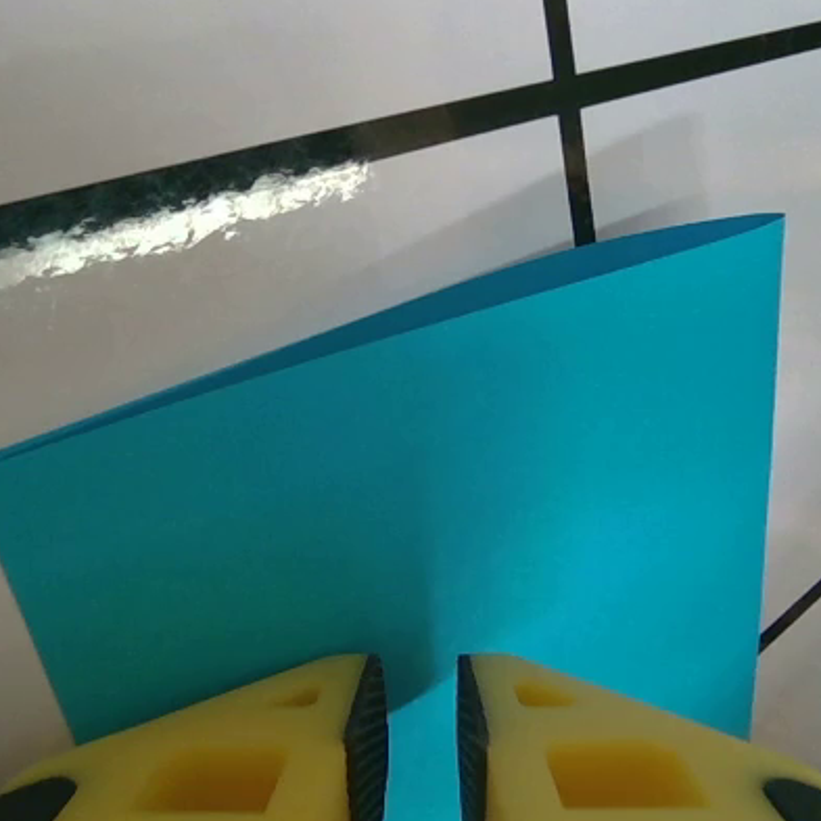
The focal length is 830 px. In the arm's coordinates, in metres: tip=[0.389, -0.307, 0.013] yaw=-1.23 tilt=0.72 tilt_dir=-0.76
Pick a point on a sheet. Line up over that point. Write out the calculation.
Sheet: pixel (431, 448)
Going straight down, the gripper lands at: (414, 687)
Error right in the image: about 0.001 m
Error up in the image: about 0.028 m
Image right, in the arm's axes = (cos(yaw), sin(yaw)) = (cos(-1.23), sin(-1.23)) = (0.334, -0.942)
Image up, in the arm's axes = (-sin(yaw), cos(yaw)) = (0.942, 0.334)
Move = error right * image right + error up * image up = 0.001 * (0.334, -0.942) + 0.028 * (0.942, 0.334) = (0.027, 0.008) m
New position = tip + move = (0.389, -0.307) + (0.027, 0.008) = (0.416, -0.299) m
Length of the move = sqrt(0.027^2 + 0.008^2) = 0.028 m
Lined up to begin with (within 0.02 m)? 0.028 >= 0.02, so no
